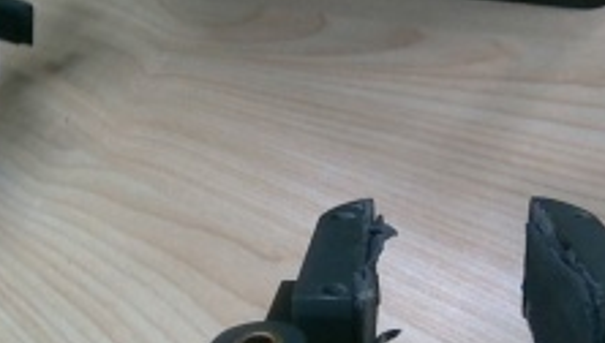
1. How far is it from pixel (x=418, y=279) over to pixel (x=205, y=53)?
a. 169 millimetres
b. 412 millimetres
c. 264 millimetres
a
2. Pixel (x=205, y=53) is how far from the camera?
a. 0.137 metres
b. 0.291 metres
b
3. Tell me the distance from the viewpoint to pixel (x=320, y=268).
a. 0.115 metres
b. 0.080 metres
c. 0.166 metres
b
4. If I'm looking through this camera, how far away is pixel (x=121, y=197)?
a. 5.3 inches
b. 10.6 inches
b
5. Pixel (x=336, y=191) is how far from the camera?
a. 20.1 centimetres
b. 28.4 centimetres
a
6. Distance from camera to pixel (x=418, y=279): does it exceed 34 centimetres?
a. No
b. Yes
a
